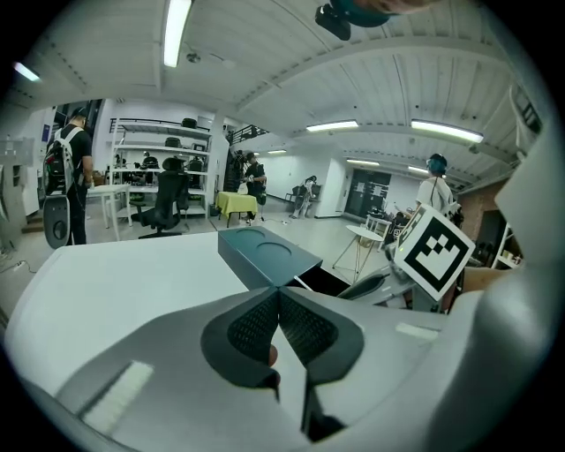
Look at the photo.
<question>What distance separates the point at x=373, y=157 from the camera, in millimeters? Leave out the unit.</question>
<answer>3924</answer>
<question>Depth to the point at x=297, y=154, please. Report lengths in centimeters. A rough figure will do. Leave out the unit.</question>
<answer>512</answer>
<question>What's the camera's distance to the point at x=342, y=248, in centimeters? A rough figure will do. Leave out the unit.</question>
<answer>268</answer>
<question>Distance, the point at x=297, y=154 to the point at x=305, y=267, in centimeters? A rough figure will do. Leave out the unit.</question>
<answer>575</answer>
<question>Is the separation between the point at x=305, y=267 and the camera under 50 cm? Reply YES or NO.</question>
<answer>YES</answer>
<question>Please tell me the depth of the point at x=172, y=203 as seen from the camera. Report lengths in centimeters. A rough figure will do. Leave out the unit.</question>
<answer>136</answer>
